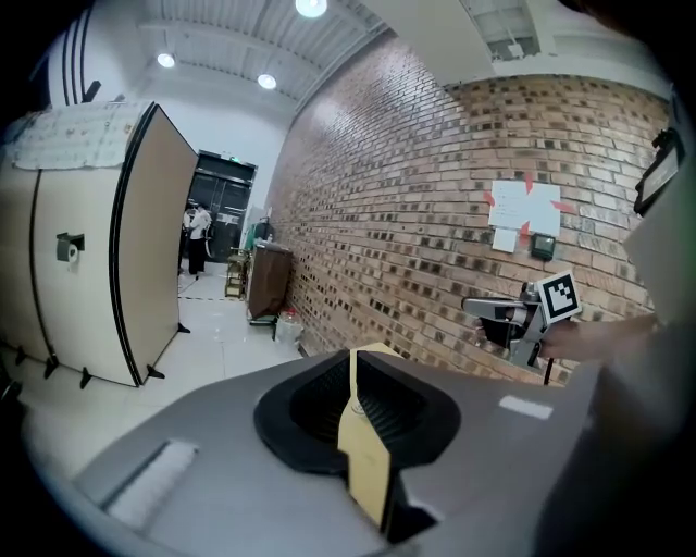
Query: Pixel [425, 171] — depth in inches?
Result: 31.6
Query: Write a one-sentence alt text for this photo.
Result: A fisheye view of an indoor space with a brick wall on the right, beige partition panels on the left and people near a dark doorway in the background.
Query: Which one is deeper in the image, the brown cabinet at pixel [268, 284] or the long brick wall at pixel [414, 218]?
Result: brown cabinet
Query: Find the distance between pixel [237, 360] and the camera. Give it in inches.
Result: 50.0
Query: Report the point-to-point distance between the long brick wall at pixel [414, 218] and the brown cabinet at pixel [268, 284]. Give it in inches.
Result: 65.1
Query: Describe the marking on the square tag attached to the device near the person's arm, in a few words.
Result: black and white blocky fiducial pattern
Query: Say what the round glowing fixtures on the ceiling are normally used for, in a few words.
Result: lighting the room
